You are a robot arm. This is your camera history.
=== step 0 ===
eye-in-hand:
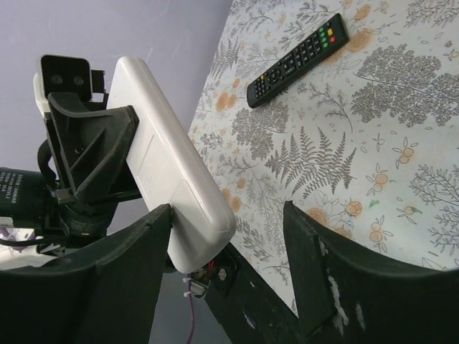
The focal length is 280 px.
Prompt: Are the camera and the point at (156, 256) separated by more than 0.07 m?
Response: yes

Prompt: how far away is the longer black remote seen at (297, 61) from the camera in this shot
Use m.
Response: 0.412 m

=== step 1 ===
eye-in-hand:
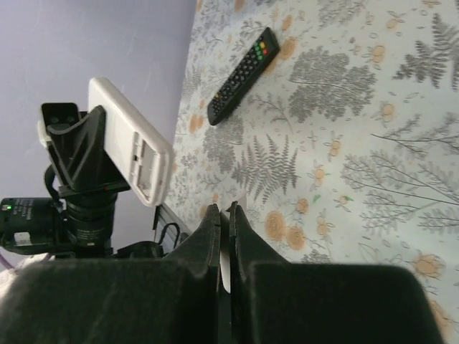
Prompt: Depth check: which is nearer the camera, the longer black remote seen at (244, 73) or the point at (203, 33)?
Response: the longer black remote seen at (244, 73)

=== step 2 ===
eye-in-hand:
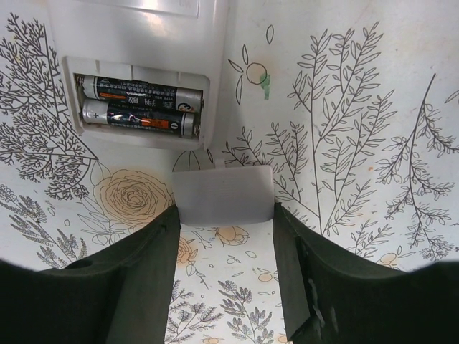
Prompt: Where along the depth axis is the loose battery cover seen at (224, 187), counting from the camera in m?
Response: 0.135 m

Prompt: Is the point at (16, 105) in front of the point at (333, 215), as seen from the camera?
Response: yes

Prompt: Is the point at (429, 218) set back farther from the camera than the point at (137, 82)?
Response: yes

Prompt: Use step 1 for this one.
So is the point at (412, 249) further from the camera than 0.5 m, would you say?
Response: no

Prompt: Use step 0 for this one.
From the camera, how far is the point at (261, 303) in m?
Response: 0.407 m

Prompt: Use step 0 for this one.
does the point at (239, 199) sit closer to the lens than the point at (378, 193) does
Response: no

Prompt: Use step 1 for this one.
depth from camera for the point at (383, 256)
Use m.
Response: 0.241 m

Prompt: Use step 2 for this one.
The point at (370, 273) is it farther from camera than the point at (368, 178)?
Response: no

